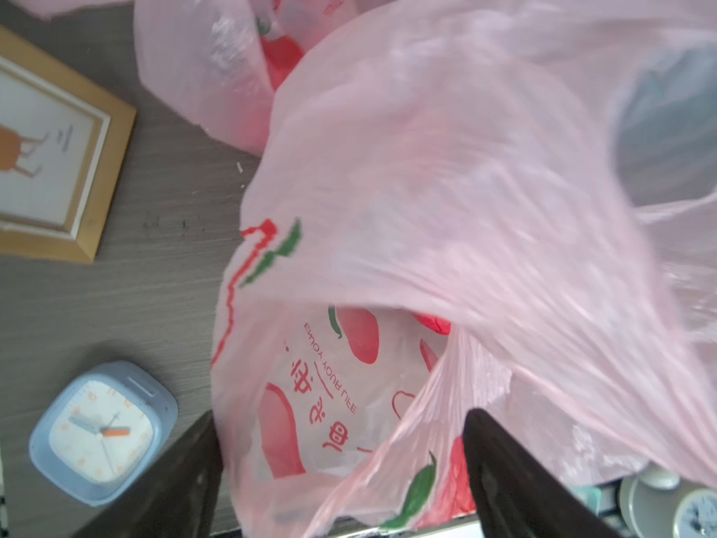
From where the picture was taken, the surface at x=57, y=446 is about 23.3 cm away.
From where the picture was taken, the surface at x=130, y=204 is about 27.5 cm away.
From where the picture was taken, the surface at x=81, y=55 is about 26.7 cm away.
From where the picture was taken, the surface at x=500, y=459 is about 8.0 cm away.
From where the picture was taken, the surface at x=148, y=24 is about 18.7 cm away.
From where the picture was taken, the surface at x=244, y=45 is about 18.4 cm away.
